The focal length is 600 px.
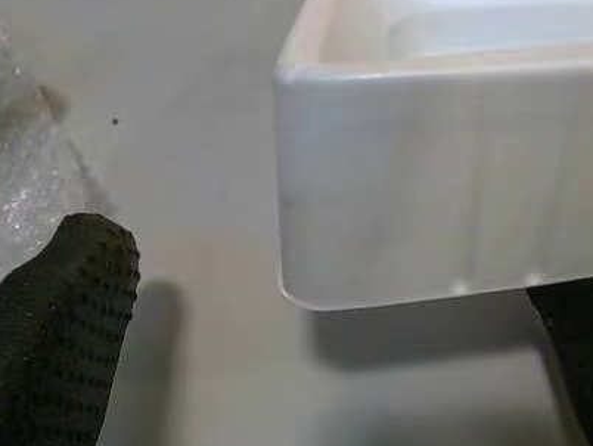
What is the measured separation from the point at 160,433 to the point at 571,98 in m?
0.08

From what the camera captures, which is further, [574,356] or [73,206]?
[73,206]

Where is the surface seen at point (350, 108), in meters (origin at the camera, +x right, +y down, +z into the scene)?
(0.005, -0.012, 0.061)

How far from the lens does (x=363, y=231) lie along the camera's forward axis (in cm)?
6.8

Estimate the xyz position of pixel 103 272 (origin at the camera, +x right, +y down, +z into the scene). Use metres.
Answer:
(-0.027, 0.007, 0.083)

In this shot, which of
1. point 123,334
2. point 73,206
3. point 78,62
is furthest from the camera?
point 78,62

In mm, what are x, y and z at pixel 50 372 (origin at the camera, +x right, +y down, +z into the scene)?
(-27, 17, 68)

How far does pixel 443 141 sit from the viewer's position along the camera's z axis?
63 mm

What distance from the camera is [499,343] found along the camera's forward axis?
9.8 cm

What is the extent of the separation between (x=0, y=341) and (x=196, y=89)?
9.8 cm

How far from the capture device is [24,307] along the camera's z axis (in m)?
0.07

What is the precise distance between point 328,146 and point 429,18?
8.1 centimetres

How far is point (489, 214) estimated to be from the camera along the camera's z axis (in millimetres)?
68

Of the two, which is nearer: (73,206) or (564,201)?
(564,201)

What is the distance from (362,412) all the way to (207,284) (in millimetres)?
37

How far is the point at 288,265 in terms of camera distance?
0.07 metres

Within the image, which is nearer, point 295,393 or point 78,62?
point 295,393

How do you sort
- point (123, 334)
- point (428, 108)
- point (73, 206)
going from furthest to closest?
point (73, 206), point (123, 334), point (428, 108)

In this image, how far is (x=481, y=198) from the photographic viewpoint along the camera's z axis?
6.6 centimetres

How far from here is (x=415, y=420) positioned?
0.303 feet

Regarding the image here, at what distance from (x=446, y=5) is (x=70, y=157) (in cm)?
8.9

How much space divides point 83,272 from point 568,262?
0.198 ft

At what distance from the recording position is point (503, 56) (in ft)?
0.20
